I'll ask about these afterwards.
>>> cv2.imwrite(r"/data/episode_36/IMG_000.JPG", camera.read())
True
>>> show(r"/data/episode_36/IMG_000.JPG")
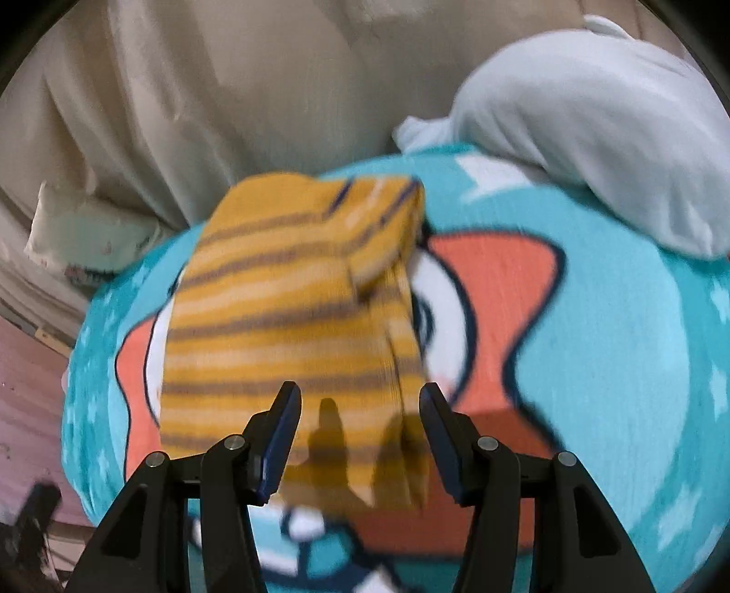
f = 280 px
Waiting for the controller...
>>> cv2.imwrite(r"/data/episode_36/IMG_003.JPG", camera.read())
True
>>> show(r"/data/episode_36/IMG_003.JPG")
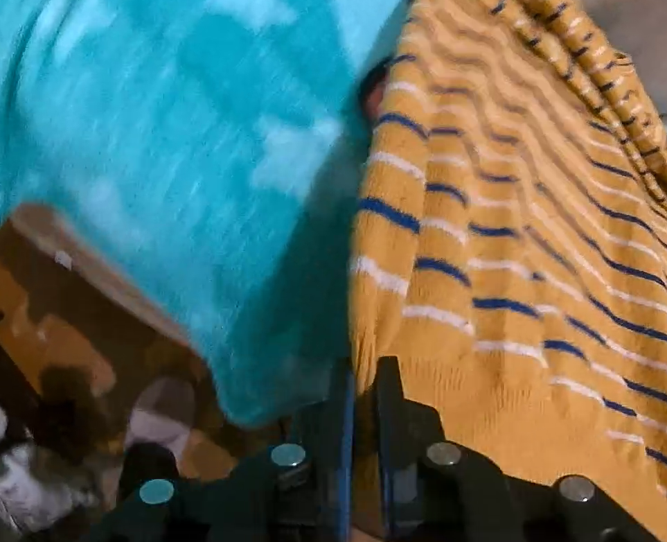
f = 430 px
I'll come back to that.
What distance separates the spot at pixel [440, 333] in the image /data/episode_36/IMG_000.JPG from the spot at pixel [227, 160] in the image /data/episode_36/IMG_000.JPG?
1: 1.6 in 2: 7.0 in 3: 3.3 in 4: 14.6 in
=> 4: 14.6 in
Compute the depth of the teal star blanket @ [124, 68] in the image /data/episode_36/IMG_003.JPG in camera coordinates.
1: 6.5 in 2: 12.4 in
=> 1: 6.5 in
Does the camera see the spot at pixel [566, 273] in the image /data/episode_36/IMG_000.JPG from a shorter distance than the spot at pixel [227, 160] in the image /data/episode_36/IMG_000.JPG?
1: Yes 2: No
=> 1: Yes
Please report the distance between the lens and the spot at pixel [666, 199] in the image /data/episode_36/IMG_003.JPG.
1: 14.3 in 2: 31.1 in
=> 1: 14.3 in
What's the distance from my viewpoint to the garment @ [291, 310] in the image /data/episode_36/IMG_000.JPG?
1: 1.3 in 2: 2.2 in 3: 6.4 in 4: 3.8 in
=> 3: 6.4 in
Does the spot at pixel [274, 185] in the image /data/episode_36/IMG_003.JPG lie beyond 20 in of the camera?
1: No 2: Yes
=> 1: No
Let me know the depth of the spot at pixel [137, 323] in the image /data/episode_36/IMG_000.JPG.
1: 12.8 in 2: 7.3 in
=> 1: 12.8 in
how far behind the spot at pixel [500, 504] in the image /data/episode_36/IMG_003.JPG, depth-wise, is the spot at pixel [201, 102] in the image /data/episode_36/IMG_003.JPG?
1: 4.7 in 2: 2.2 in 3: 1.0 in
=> 1: 4.7 in
